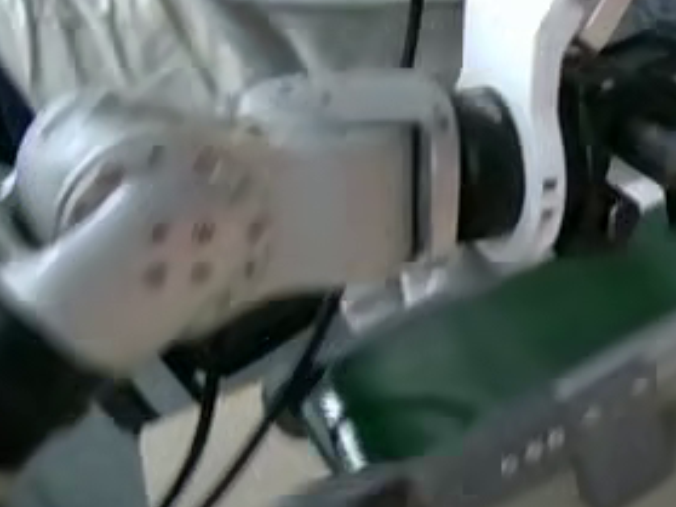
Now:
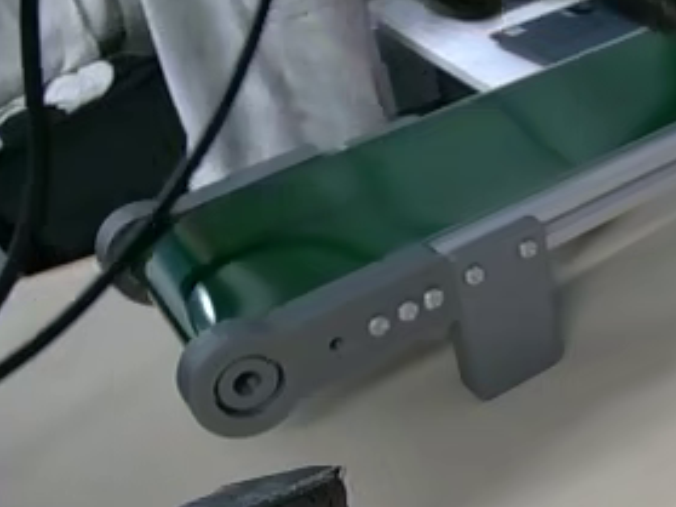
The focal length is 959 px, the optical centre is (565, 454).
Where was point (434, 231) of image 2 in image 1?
[557, 376]
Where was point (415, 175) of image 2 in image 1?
[536, 319]
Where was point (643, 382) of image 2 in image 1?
out of view
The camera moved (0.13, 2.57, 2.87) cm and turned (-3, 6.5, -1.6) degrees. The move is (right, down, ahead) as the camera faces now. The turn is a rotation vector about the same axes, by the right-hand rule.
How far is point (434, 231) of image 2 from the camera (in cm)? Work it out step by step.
Match in image 1: (557, 376)
Lens distortion: small
Corrected for the turn = (557, 376) rotated by (3, -6.5, 1.6) degrees = (450, 323)
Parallax in y = 323 - 231 = 92 px
Pixels from centre = 323 - 454 = -131 px
Depth = (focal length * move down - pixels from centre * move ahead) / parallax = (959 * 2.57 - (-131) * 2.87) / 92 = (2464.63 - (-375.97)) / 92 = 2840.6 / 92 = 30.9 cm
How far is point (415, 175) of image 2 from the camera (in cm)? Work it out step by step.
Match in image 1: (536, 319)
Lens distortion: small
Corrected for the turn = (536, 319) rotated by (3, -6.5, 1.6) degrees = (430, 263)
Parallax in y = 263 - 175 = 88 px
Pixels from centre = 263 - 454 = -191 px
Depth = (focal length * move down - pixels from centre * move ahead) / parallax = (959 * 2.57 - (-191) * 2.87) / 88 = (2464.63 - (-548.17)) / 88 = 3012.8 / 88 = 34.2 cm
